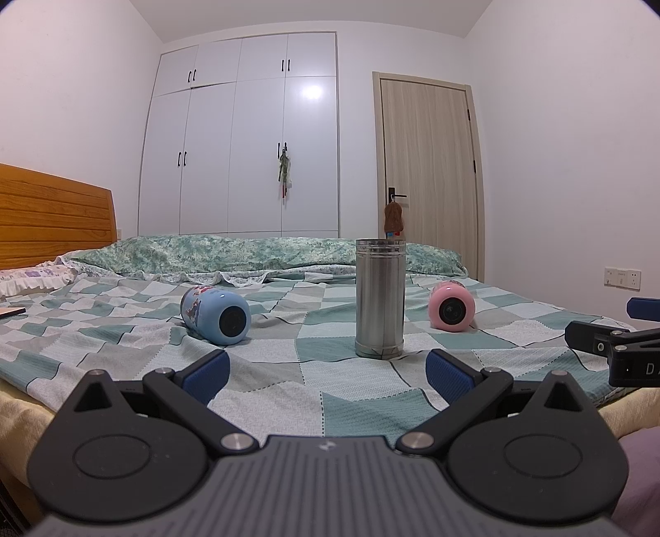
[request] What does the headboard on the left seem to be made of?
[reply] It seems to be made of wood.
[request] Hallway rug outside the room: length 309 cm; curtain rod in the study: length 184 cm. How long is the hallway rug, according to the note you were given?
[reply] 309 cm
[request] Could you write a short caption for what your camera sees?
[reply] A gripper faces a bed with a checked cover and a few containers on it, in a white-walled bedroom.
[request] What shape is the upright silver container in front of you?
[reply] It is a tall cylinder.
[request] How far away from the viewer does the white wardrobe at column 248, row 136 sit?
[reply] 2.24 meters
